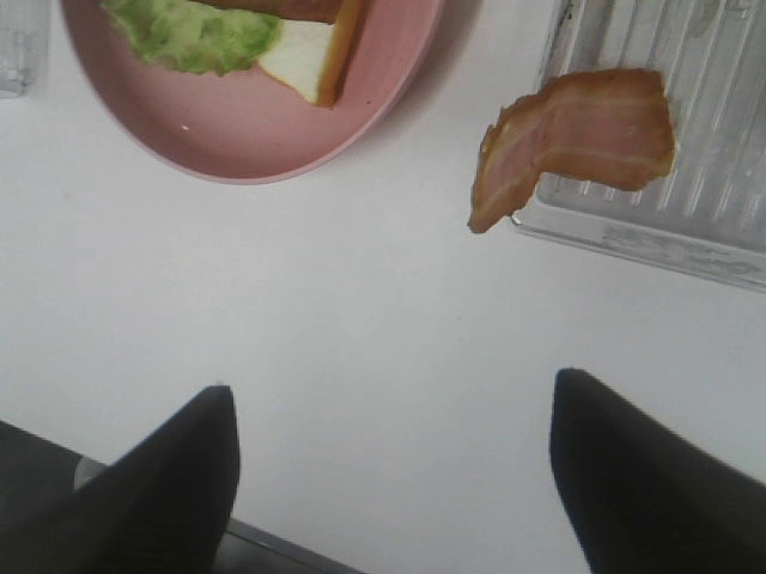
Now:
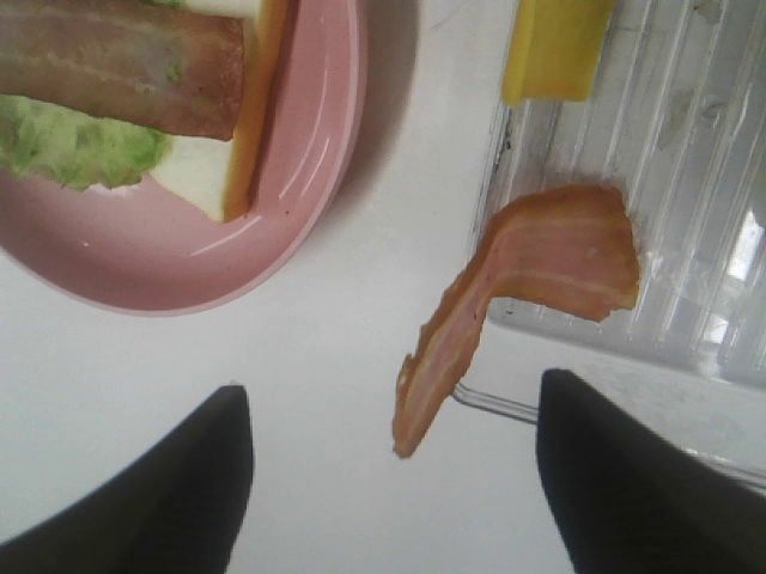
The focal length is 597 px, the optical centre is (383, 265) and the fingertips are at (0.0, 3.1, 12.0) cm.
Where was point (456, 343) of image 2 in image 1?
[518, 168]
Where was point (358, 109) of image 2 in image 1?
[439, 9]
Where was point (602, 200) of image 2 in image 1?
[644, 81]
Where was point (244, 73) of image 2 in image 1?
out of view
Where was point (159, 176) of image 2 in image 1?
[267, 62]
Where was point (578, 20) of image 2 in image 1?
out of view
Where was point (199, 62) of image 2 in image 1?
out of view
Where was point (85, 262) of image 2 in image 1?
[182, 143]
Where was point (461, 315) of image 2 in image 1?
[524, 141]
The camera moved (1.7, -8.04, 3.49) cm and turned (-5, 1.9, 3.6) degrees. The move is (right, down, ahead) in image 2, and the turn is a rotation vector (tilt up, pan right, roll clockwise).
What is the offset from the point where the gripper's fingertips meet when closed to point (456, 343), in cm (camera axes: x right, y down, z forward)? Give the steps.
Same point in image 1: (518, 168)
Lens distortion: small
With the camera's turn undone = (518, 168) rotated by (5, -1.9, -3.6) degrees = (492, 107)
Parallax in y = 107 − 343 = -236 px
Pixels from centre = 107 − 265 = -158 px
Depth = (focal length × move down − pixels from centre × move ahead) / parallax = (597 × (-8.04) − (-158) × 3.49) / (-236) = (-4799.88 − (-551.42)) / (-236) = -4248.46 / (-236) = 18.0 cm
Right of the camera = (x − centre x) × depth / focal length = (456 − 383) × 18.0 / 597 = 2.2 cm
Down from the camera = (y − centre y) × depth / focal length = (343 − 265) × 18.0 / 597 = 2.4 cm
Offset = (right, down, depth) − fingertips = (2.2, 2.4, 18.0) − (0.0, 3.1, 12.0) = (2.2, -0.7, 6.0) cm
Between the fingers? no
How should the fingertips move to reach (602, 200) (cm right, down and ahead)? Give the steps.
Same point in image 1: (644, 81)
Lens distortion: small
With the camera's turn undone = (644, 81) rotated by (5, -1.9, -3.6) degrees = (615, 9)
Parallax in y = 9 − 200 = -191 px
Pixels from centre = 9 − 265 = -256 px
Depth = (focal length × move down − pixels from centre × move ahead) / parallax = (597 × (-8.04) − (-256) × 3.49) / (-191) = (-4799.88 − (-893.44)) / (-191) = -3906.44 / (-191) = 20.5 cm
Right of the camera = (x − centre x) × depth / focal length = (602 − 383) × 20.5 / 597 = 7.5 cm
Down from the camera = (y − centre y) × depth / focal length = (200 − 265) × 20.5 / 597 = -2.2 cm
Offset = (right, down, depth) − fingertips = (7.5, -2.2, 20.5) − (0.0, 3.1, 12.0) = (7.5, -5.3, 8.5) cm
Between the fingers? no
